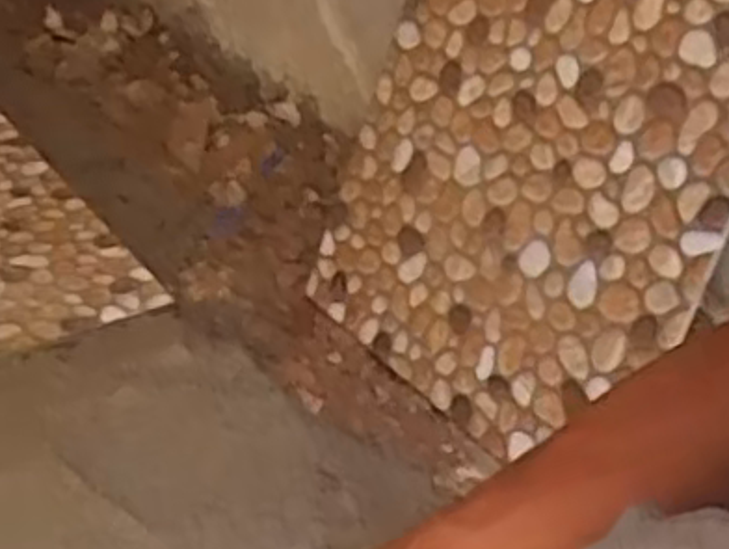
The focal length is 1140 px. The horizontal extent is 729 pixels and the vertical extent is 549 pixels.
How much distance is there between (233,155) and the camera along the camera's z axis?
1.308m

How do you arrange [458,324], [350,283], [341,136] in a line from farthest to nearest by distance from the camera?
1. [341,136]
2. [350,283]
3. [458,324]

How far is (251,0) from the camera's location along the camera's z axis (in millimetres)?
1351

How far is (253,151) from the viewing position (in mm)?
1310

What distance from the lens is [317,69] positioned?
1.225 m

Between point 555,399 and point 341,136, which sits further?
point 341,136

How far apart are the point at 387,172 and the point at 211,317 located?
7.99 inches

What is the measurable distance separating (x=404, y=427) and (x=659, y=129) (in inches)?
12.62

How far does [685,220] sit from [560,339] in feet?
0.437

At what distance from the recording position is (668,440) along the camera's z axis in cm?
46.6

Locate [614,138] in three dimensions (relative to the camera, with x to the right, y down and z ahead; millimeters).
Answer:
(182, -99, 827)

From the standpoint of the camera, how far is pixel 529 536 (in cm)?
46.9

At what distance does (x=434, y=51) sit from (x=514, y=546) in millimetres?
594

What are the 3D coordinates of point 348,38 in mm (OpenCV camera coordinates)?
(-17, -249, 1192)

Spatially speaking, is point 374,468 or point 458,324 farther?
point 458,324

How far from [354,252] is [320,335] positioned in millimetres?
82

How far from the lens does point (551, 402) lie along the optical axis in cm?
85.4

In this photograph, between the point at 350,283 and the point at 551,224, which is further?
the point at 350,283

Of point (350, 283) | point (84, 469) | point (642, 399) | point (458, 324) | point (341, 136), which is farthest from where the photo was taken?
point (341, 136)

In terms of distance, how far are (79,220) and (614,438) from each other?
2.492 feet

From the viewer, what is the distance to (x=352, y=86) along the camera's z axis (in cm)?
124.2

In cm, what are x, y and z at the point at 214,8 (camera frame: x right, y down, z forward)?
(-18.9, -33.5, 142.0)

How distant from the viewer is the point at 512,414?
882mm
